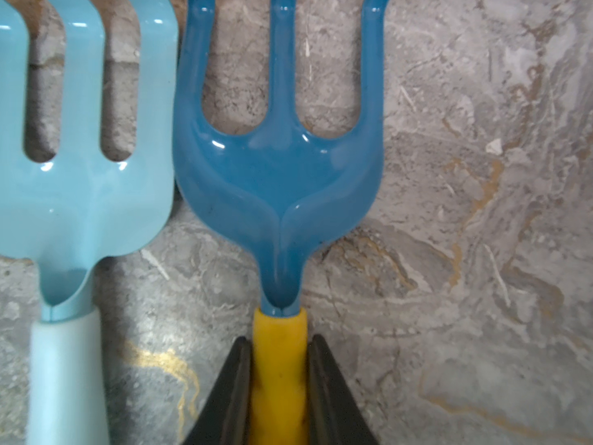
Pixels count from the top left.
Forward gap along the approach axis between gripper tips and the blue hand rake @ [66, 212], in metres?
0.020
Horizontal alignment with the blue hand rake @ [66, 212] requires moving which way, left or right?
left
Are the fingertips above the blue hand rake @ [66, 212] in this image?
no
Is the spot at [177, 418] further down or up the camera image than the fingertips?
down
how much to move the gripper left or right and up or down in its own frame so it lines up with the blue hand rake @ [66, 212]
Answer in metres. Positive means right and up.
(-0.076, 0.040)
